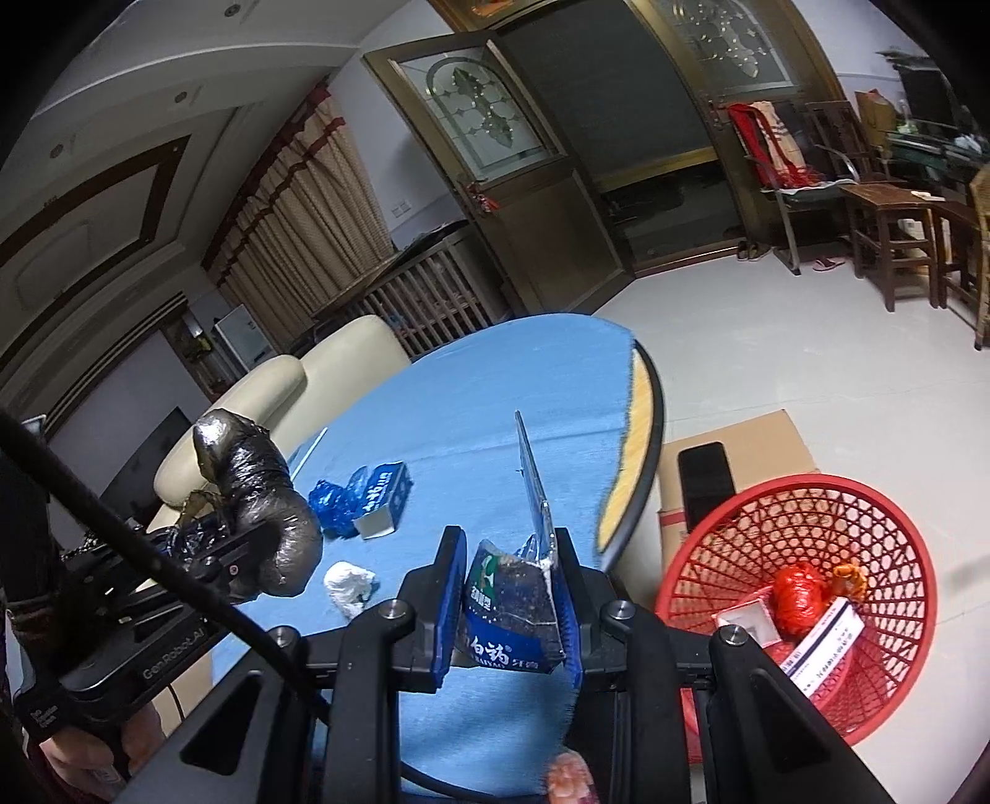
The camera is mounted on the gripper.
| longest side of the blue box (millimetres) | 97 |
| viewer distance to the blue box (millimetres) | 418 |
